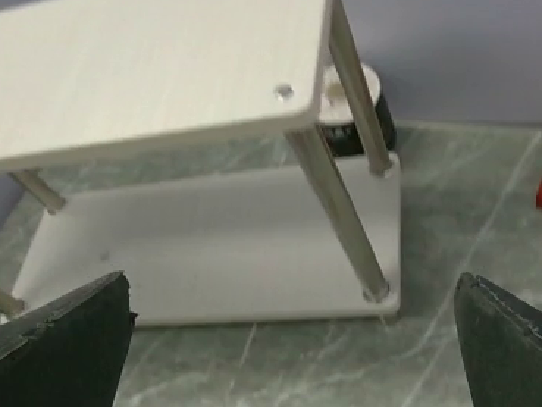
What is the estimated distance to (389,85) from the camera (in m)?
0.75

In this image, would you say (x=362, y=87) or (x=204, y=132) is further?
(x=362, y=87)

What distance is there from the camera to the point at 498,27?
0.61 meters

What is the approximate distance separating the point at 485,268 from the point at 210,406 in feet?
1.12

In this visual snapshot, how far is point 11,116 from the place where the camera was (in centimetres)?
46.4

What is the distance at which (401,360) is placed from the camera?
59.5 centimetres

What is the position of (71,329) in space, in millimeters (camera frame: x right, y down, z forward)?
(-39, 25, 116)

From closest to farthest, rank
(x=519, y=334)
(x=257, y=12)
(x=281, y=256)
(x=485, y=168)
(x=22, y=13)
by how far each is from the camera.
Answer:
(x=519, y=334), (x=257, y=12), (x=22, y=13), (x=281, y=256), (x=485, y=168)

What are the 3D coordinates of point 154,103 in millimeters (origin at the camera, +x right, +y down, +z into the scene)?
(-80, -69, 408)

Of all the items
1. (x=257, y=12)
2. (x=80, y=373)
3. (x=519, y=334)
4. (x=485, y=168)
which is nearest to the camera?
(x=519, y=334)

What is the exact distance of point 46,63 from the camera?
1.612 ft

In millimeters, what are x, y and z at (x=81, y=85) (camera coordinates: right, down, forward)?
(-144, -90, 453)

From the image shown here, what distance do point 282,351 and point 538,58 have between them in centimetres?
43.6

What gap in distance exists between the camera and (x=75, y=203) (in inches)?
32.39

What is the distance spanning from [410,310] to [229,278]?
0.20 meters

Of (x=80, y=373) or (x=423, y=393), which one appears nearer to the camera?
(x=80, y=373)

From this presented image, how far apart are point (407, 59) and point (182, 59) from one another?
369mm

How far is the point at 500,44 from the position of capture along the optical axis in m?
0.63

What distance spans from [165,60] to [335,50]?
0.17m

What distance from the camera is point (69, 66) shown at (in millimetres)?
477

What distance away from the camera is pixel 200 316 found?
0.64 meters

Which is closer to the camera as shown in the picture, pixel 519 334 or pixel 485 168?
pixel 519 334

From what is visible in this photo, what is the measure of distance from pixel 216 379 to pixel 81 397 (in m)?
0.56
